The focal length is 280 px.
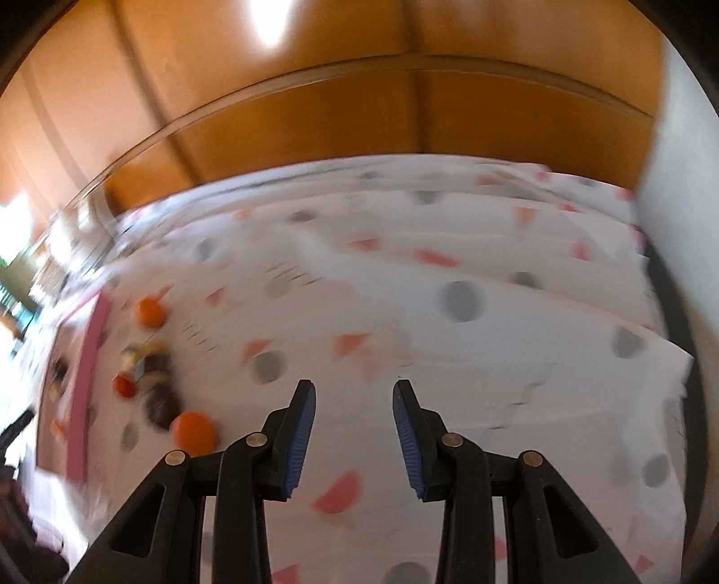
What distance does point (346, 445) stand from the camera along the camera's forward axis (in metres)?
0.174

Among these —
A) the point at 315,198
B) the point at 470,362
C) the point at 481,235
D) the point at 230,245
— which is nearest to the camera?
the point at 470,362

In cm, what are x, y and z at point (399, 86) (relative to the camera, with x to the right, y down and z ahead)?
(5.4, -27.0, 24.1)

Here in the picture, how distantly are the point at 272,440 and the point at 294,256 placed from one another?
0.746 ft

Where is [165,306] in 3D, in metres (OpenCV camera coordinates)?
(-0.234, -0.010, 0.287)

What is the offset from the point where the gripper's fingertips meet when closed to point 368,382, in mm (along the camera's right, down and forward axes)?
(10, 13, 67)

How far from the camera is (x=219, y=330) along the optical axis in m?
0.250

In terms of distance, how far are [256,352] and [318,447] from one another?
9.9 centimetres

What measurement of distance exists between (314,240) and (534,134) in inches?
12.39

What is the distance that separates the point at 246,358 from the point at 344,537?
0.164m

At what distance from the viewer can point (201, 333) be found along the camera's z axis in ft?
0.831

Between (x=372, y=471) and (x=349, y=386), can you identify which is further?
(x=349, y=386)

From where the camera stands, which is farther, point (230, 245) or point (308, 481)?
point (230, 245)

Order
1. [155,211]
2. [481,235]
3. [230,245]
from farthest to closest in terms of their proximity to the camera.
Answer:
[155,211], [230,245], [481,235]

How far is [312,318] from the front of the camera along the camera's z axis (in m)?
0.237

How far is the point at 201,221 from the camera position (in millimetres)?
309

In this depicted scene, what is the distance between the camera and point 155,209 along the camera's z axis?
1.361 feet

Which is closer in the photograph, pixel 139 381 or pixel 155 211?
pixel 139 381

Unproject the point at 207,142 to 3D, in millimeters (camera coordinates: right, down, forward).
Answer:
(-229, -270, 328)

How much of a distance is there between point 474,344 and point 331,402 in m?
0.112

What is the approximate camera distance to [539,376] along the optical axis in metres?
0.163

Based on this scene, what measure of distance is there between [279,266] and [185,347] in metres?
0.133

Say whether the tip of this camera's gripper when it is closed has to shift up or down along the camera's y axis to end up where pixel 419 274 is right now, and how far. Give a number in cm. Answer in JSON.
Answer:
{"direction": "up", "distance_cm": 6.7}

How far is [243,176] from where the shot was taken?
0.367 metres

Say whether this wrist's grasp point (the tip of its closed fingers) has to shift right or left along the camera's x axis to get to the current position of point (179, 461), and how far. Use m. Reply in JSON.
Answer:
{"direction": "left", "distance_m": 0.053}

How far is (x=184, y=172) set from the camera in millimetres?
376

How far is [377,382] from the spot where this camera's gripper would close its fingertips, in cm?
6.8
